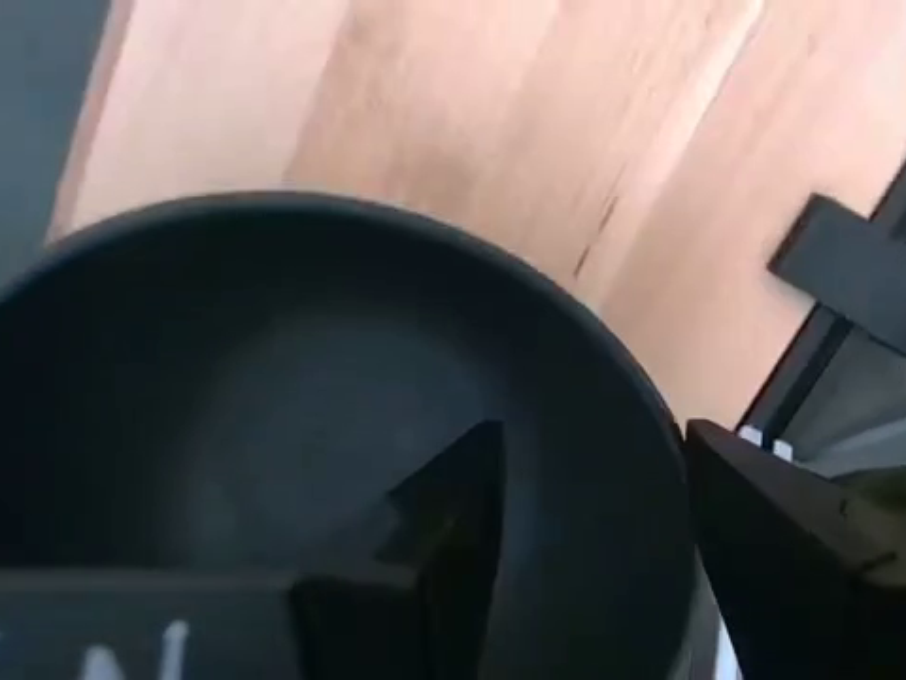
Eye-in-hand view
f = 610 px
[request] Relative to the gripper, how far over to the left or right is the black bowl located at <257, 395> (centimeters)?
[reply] 8.0 centimeters to the left.
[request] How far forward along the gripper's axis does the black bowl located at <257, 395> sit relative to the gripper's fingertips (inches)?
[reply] 1.6 inches.
